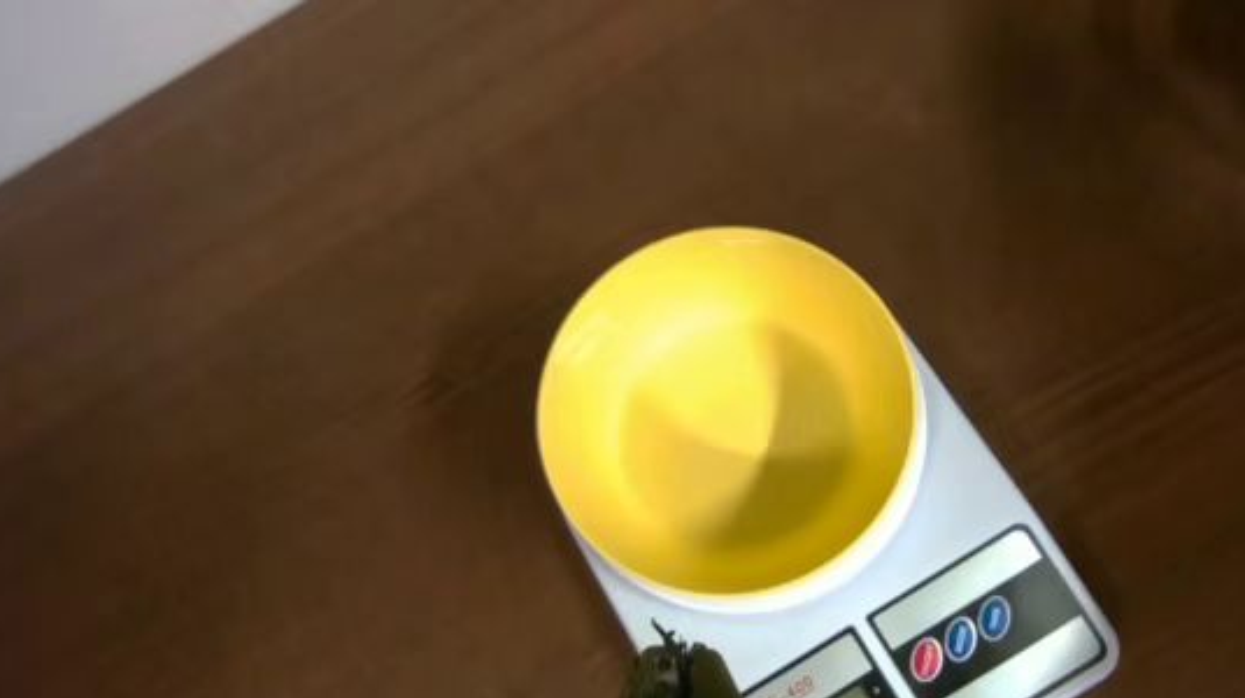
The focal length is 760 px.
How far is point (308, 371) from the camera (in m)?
0.360
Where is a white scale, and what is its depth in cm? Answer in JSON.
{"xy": [904, 671], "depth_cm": 27.4}
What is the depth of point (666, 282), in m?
0.260
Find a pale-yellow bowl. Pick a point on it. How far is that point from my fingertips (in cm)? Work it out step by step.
Where the fingertips would meet: pixel (686, 687), depth ≈ 9.5 cm
Pale-yellow bowl: pixel (731, 392), depth ≈ 28.3 cm
Forward = object depth - fingertip depth = 28.3 - 9.5 = 18.8 cm
Right of the fingertips ≈ 1.5 cm
Down from the fingertips ≈ -4.4 cm
Straight-line distance = sqrt(forward^2 + right^2 + down^2) = sqrt(18.8^2 + 1.5^2 + (-4.4)^2) = 19.4 cm
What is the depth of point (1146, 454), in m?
0.299
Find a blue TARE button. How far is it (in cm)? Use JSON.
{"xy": [959, 629], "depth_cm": 27.4}
